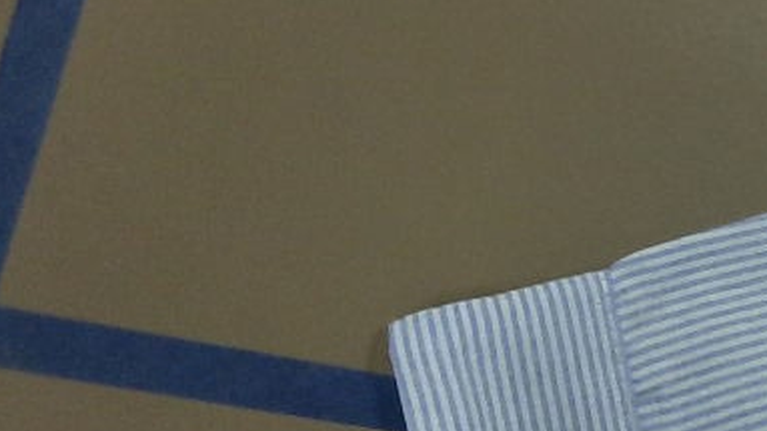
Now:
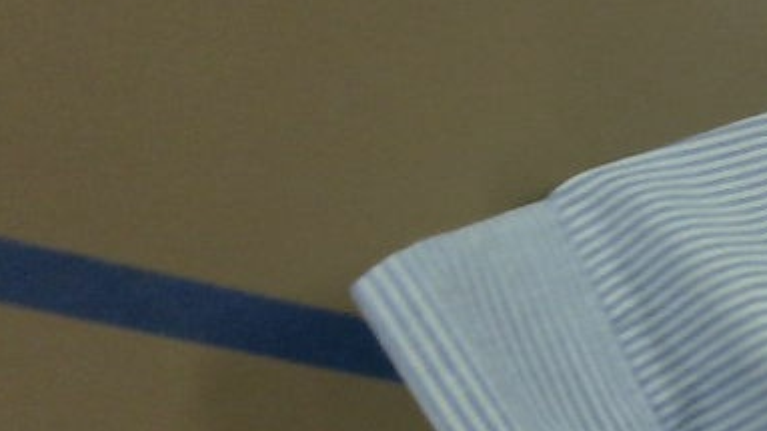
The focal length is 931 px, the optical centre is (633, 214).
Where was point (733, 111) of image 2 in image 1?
out of view
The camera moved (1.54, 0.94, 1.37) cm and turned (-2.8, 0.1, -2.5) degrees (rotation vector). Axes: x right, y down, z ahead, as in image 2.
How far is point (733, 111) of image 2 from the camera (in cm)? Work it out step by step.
Match in image 1: out of view, so can't triangulate
Estimated depth ~ 19.3 cm
